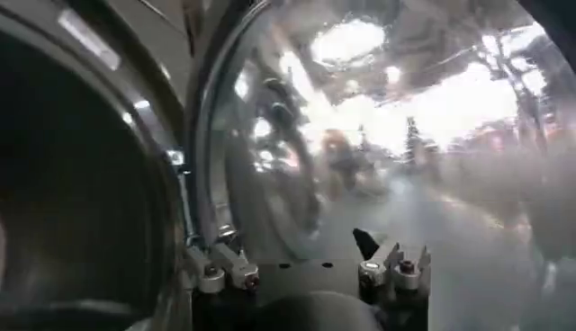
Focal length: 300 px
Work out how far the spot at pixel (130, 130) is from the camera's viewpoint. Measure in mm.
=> 418 mm
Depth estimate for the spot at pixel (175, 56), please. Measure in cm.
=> 48 cm
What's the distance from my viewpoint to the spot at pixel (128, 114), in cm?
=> 41 cm
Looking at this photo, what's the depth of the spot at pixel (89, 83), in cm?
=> 37 cm
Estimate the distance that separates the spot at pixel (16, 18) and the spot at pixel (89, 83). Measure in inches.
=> 3 in
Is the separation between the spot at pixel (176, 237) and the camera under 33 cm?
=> no
